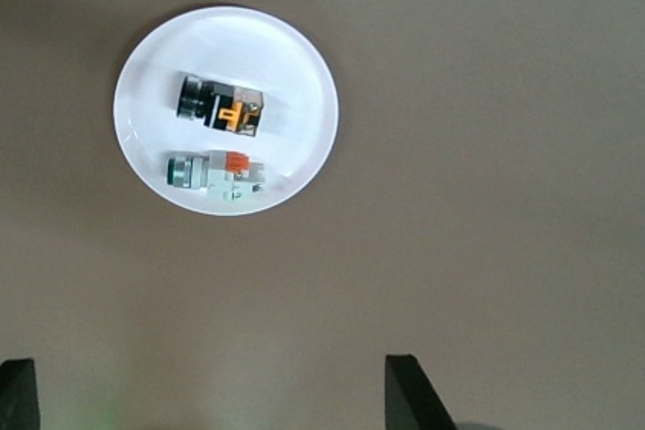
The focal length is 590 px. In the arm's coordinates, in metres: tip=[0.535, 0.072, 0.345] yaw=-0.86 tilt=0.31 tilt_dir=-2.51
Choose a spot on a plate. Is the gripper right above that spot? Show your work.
Plate: at (240, 46)
Going straight down, the gripper lands at: (240, 52)
Offset right in the image ≈ 0.000 m
Offset up in the image ≈ 0.005 m
Image right, in the arm's axes = (cos(yaw), sin(yaw)) = (cos(-0.86), sin(-0.86)) = (0.652, -0.758)
Image up, in the arm's axes = (-sin(yaw), cos(yaw)) = (0.758, 0.652)
Move = offset right * image right + offset up * image up = 0.000 * (0.652, -0.758) + 0.005 * (0.758, 0.652) = (0.004, 0.003) m
Goal = tip + move = (0.535, 0.072) + (0.004, 0.003) = (0.539, 0.075) m
Length of the move = sqrt(0.004^2 + 0.003^2) = 0.005 m
Lined up (within 0.02 m)? 0.005 < 0.02, so yes
